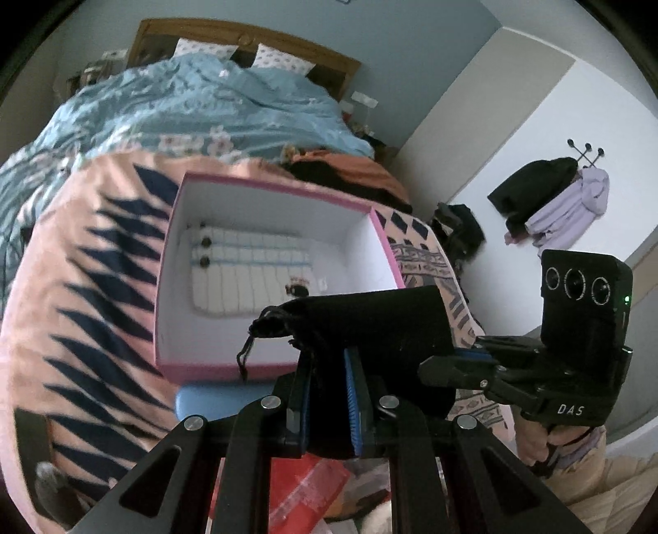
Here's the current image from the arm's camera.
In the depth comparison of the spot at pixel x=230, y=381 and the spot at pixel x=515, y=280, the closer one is the spot at pixel x=230, y=381.
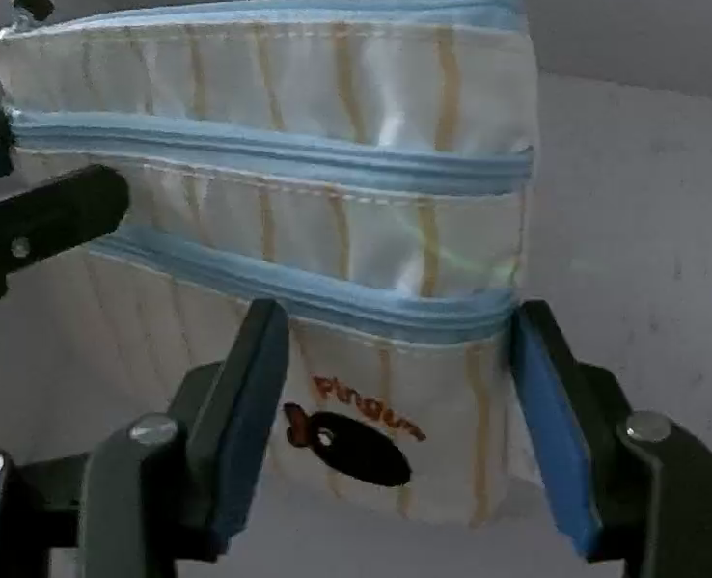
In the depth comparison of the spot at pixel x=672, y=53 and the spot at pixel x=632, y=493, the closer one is the spot at pixel x=632, y=493.
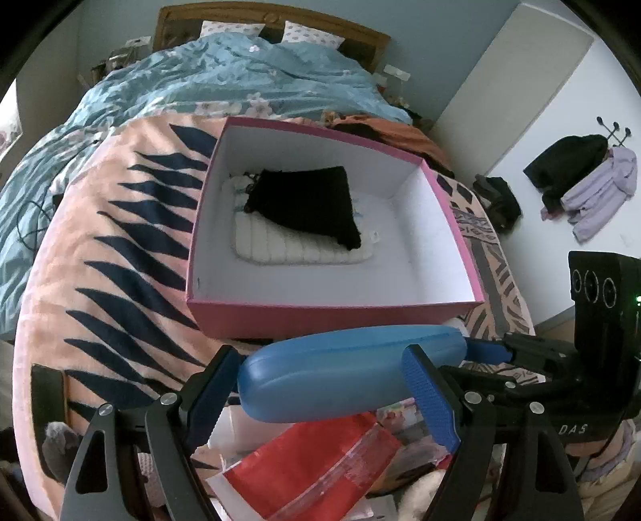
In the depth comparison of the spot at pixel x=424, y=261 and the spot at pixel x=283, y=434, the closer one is the spot at pixel x=283, y=434.
